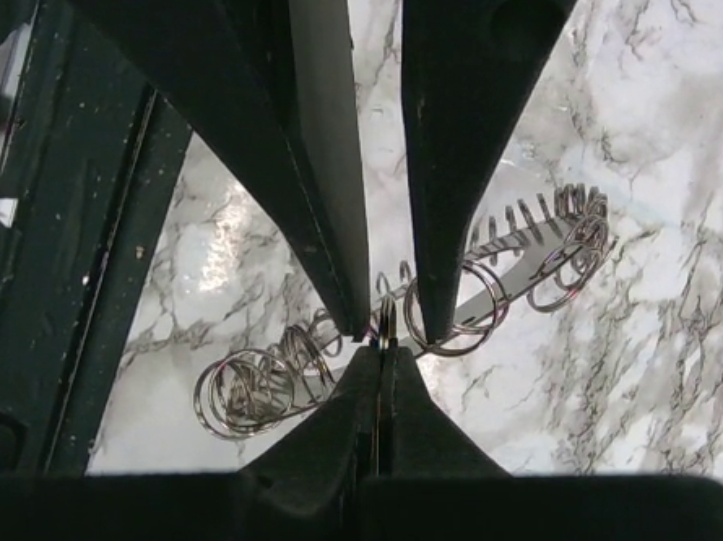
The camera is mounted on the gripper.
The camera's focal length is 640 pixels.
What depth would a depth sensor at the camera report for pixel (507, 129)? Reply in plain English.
Close to 8.1cm.

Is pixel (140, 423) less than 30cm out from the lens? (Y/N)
N

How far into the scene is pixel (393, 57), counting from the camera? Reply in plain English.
I'd estimate 32.3cm.

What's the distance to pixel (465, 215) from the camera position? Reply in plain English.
I'd say 9.8cm.

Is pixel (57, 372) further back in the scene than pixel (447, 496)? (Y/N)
Y

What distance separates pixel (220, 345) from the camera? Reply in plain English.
The camera is 36.4cm from pixel (220, 345).

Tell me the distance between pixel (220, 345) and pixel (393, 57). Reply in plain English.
roughly 18.2cm

